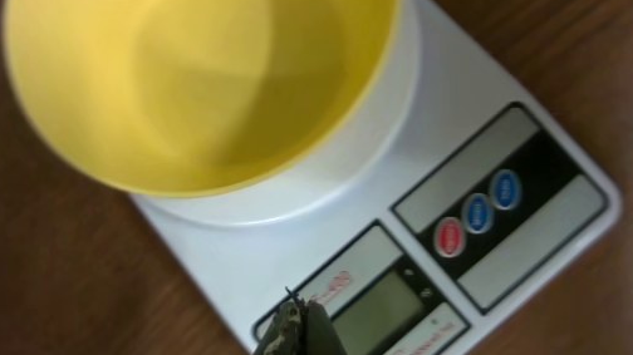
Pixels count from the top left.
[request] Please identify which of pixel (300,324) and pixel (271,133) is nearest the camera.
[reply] I'd say pixel (300,324).
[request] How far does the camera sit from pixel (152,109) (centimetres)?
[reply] Pixel (152,109) sits about 15.7 cm away.
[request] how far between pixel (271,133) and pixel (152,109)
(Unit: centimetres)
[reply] About 4.8 cm apart.
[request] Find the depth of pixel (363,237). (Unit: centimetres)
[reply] Maybe 16.1 cm.
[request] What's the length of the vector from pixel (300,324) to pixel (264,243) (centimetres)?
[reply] Approximately 8.4 cm.
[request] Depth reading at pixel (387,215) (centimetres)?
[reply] Maybe 16.2 cm.
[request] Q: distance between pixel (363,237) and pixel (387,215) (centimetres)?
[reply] Roughly 1.3 cm in a straight line.
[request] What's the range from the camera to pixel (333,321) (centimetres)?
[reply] It's about 16.0 cm away.
